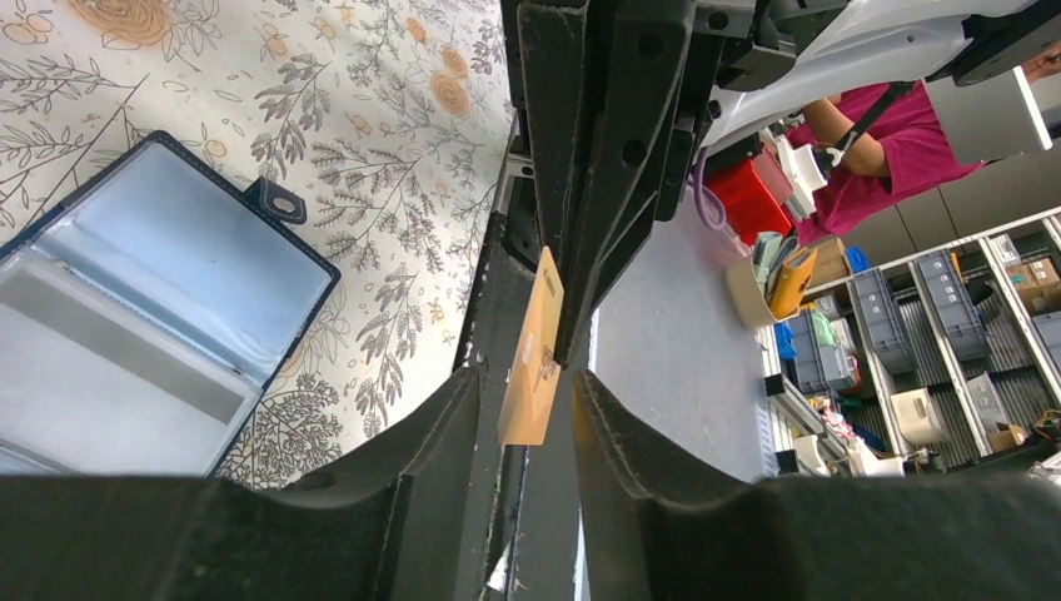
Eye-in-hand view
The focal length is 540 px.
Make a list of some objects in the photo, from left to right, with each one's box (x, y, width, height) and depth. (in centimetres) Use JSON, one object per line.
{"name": "beige container", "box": [726, 257, 74, 71], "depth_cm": 74.4}
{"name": "gray plastic bin", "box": [788, 311, 40, 83], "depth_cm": 388.5}
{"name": "gray plastic bin", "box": [818, 344, 39, 48], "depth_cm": 375.4}
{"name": "metal shelf", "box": [846, 280, 66, 175], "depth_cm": 369.3}
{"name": "gray plastic bin", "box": [852, 269, 65, 105], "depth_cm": 400.6}
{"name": "beige container", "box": [891, 388, 57, 56], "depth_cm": 344.0}
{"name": "metal shelf", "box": [907, 260, 84, 196], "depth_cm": 343.8}
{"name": "gray plastic bin", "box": [917, 250, 73, 111], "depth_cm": 349.4}
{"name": "gray plastic bin", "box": [967, 373, 43, 60], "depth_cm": 328.1}

